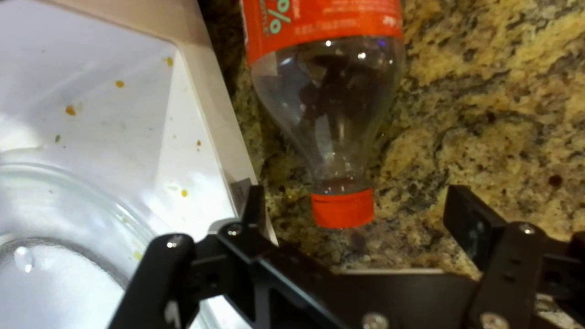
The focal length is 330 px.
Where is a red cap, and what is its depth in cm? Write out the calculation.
Position in the image: (344, 210)
Endpoints: (313, 212), (373, 207)
Apparent span = sqrt((373 - 313)^2 + (212 - 207)^2) = 60 px
Real span: about 2.8 cm
Depth = focal length * real span / apparent span = 330 * 2.8 / 60 = 15.4 cm
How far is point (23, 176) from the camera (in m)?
0.196
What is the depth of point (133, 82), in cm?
17.0
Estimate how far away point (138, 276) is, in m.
0.093
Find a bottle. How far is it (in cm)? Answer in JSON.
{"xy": [326, 45], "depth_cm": 12.6}
